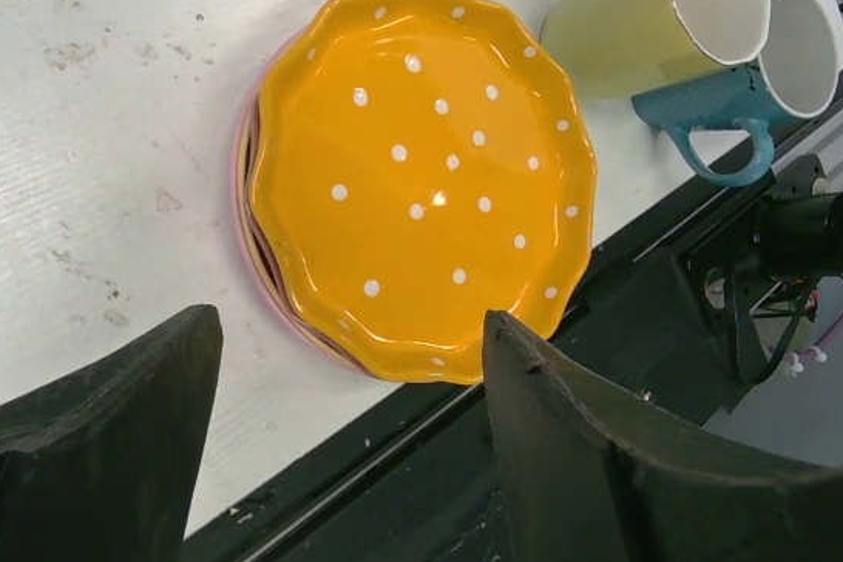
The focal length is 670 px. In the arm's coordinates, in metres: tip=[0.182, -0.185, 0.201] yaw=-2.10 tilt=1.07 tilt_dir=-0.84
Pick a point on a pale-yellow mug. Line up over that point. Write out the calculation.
Pale-yellow mug: at (661, 20)
Spot straight below the gripper: (169, 314)
Error right in the image: about 0.217 m
Error up in the image: about 0.151 m
Image right, in the arm's axes = (cos(yaw), sin(yaw)) = (cos(-2.10), sin(-2.10)) = (-0.505, -0.863)
Image up, in the arm's axes = (-sin(yaw), cos(yaw)) = (0.863, -0.505)
Move = error right * image right + error up * image up = 0.217 * (-0.505, -0.863) + 0.151 * (0.863, -0.505) = (0.021, -0.264) m
Target = tip + move = (0.182, -0.185) + (0.021, -0.264) = (0.203, -0.449) m
Length of the move = sqrt(0.021^2 + (-0.264)^2) = 0.265 m
Already lined up (within 0.02 m)? 0.265 >= 0.02, so no
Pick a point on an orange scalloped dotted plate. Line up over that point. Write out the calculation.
Orange scalloped dotted plate: at (423, 178)
Spot straight below the gripper: (169, 314)
Error right in the image: about 0.111 m
Error up in the image: about 0.068 m
Image right, in the arm's axes = (cos(yaw), sin(yaw)) = (cos(-2.10), sin(-2.10)) = (-0.505, -0.863)
Image up, in the arm's axes = (-sin(yaw), cos(yaw)) = (0.863, -0.505)
Move = error right * image right + error up * image up = 0.111 * (-0.505, -0.863) + 0.068 * (0.863, -0.505) = (0.003, -0.130) m
Target = tip + move = (0.182, -0.185) + (0.003, -0.130) = (0.185, -0.315) m
Length of the move = sqrt(0.003^2 + (-0.130)^2) = 0.130 m
Already lined up (within 0.02 m)? 0.130 >= 0.02, so no
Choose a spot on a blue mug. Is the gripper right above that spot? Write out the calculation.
Blue mug: at (774, 90)
Spot straight below the gripper: (169, 314)
Error right in the image: about 0.338 m
Error up in the image: about 0.139 m
Image right, in the arm's axes = (cos(yaw), sin(yaw)) = (cos(-2.10), sin(-2.10)) = (-0.505, -0.863)
Image up, in the arm's axes = (-sin(yaw), cos(yaw)) = (0.863, -0.505)
Move = error right * image right + error up * image up = 0.338 * (-0.505, -0.863) + 0.139 * (0.863, -0.505) = (-0.051, -0.362) m
Target = tip + move = (0.182, -0.185) + (-0.051, -0.362) = (0.131, -0.547) m
Length of the move = sqrt((-0.051)^2 + (-0.362)^2) = 0.366 m
Lined up (within 0.02 m)? 0.366 >= 0.02, so no
